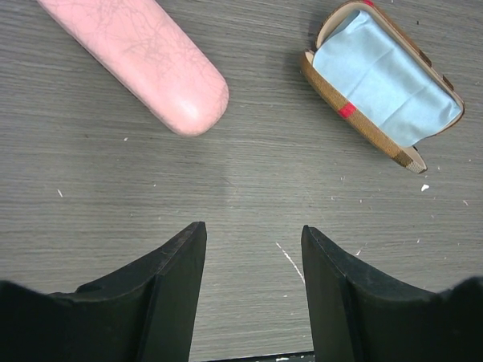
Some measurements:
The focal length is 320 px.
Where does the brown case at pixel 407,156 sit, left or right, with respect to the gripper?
That's right.
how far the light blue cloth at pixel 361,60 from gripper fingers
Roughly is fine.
Distance is 0.21 m.
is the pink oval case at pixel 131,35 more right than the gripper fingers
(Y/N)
N
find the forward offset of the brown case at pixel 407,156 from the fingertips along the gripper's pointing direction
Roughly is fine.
I'd say 0.12 m.
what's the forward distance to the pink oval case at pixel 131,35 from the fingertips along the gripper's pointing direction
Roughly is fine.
About 0.14 m.
